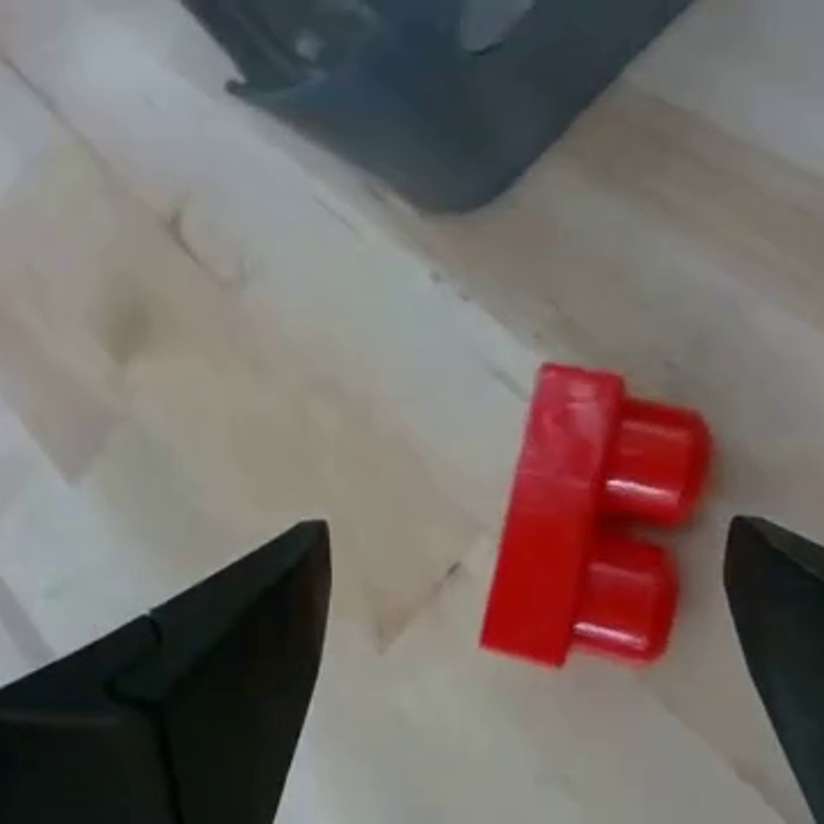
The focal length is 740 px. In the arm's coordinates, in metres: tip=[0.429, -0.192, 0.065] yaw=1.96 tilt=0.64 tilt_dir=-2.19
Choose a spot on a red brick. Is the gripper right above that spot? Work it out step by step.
Red brick: at (587, 545)
Where the gripper would land: (608, 550)
Gap right in the image ~ -0.004 m
Gap up in the image ~ 0.001 m
Image right, in the arm's axes = (cos(yaw), sin(yaw)) = (cos(1.96), sin(1.96)) = (-0.379, 0.925)
Image up, in the arm's axes = (-sin(yaw), cos(yaw)) = (-0.925, -0.379)
Move = gap right * image right + gap up * image up = -0.004 * (-0.379, 0.925) + 0.001 * (-0.925, -0.379) = (0.001, -0.004) m
New position = tip + move = (0.429, -0.192) + (0.001, -0.004) = (0.430, -0.196) m
Distance to move = sqrt(0.001**2 + (-0.004)**2) = 0.004 m
Lined up (within 0.02 m)? 0.004 < 0.02, so yes
